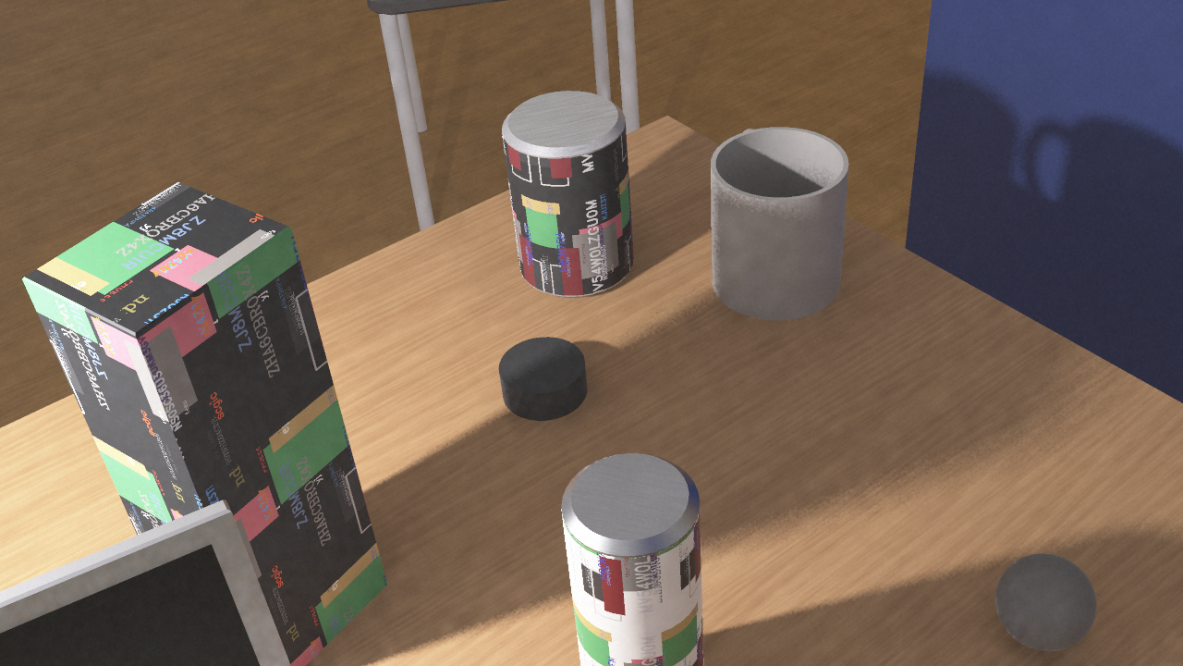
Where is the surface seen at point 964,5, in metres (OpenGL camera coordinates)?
(0.322, 0.283, -1.091)

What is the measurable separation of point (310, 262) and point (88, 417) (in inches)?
68.84

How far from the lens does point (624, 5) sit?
80.32 inches

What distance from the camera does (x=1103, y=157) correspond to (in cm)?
104.4

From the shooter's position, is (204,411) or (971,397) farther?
(971,397)

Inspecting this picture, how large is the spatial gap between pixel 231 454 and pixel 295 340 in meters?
0.05

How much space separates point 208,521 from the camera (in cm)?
38.8

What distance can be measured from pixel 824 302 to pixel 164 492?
413 millimetres

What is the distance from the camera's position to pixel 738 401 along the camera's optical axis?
71.2 centimetres

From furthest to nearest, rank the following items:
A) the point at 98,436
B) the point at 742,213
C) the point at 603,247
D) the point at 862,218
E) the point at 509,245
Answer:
1. the point at 862,218
2. the point at 509,245
3. the point at 603,247
4. the point at 742,213
5. the point at 98,436

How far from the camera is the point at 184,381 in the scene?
47.0 cm

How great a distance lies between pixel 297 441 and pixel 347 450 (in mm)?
35

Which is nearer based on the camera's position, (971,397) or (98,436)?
(98,436)

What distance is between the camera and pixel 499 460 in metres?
0.69

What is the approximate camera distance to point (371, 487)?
681 mm

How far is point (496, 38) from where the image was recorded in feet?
9.38

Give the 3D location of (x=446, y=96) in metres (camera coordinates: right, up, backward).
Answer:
(-0.305, 0.499, -2.666)
